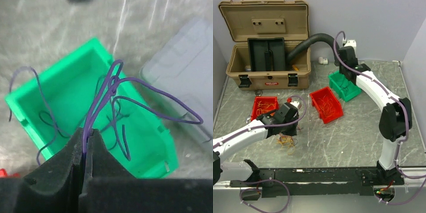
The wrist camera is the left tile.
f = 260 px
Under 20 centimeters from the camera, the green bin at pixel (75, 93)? No
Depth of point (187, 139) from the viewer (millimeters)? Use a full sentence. From the lens, point (187, 139) is about 357 millimeters away.
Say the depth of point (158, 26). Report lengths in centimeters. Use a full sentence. Looking through the camera, point (158, 26) is about 38 centimeters away.
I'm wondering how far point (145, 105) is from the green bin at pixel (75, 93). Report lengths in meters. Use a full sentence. Measured in 3D, the distance from the green bin at pixel (75, 93) to point (145, 105) is 0.11 meters.
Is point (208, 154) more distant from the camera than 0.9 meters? No
